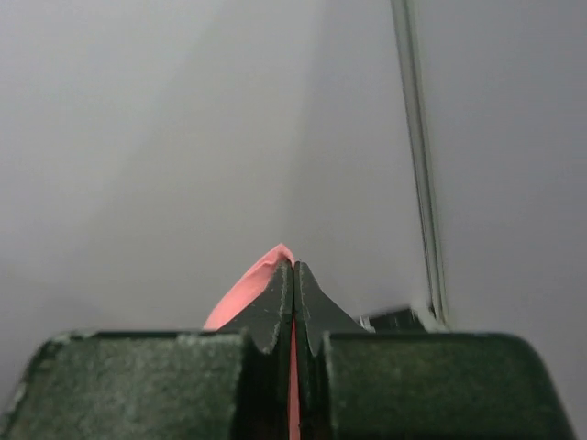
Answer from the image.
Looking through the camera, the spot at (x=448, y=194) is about 67 cm away.
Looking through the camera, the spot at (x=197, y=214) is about 73 cm away.
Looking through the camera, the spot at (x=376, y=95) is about 68 cm away.
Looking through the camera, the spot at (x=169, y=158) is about 69 cm away.
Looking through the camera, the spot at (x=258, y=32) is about 63 cm away.
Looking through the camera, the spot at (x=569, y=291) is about 42 cm away.
